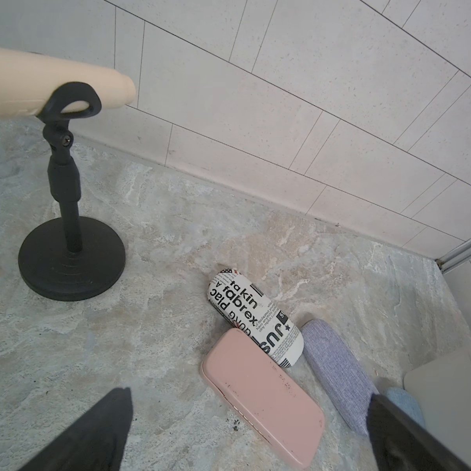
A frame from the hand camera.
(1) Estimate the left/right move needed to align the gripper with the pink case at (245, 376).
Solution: From here, 0.8 centimeters left.
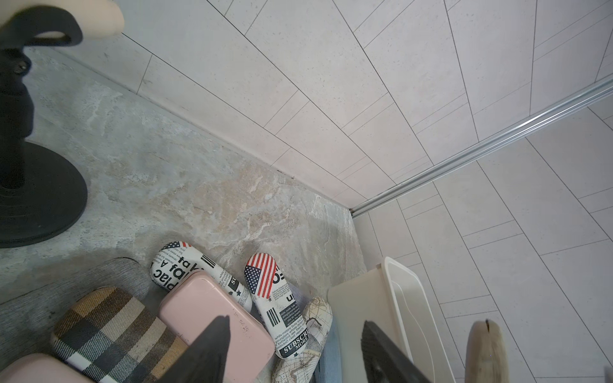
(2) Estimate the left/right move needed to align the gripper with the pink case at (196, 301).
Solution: From here, 12.4 centimeters left.
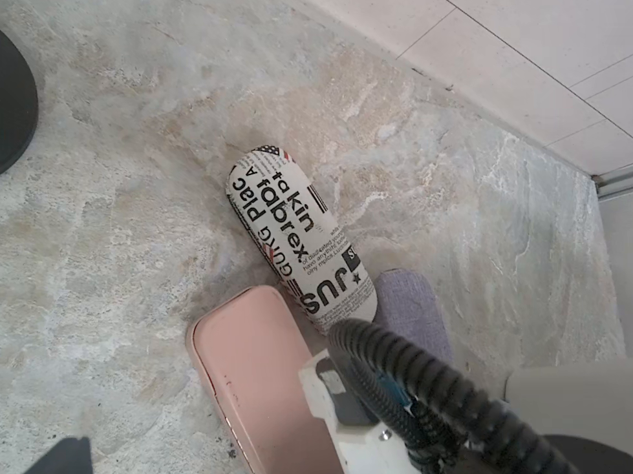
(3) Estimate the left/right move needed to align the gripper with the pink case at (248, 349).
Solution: From here, 1.8 centimeters left.
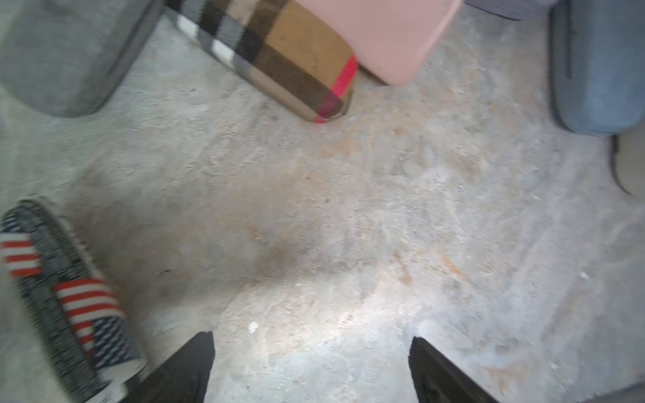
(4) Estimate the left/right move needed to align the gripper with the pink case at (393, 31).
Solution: From here, 6.4 centimeters right.
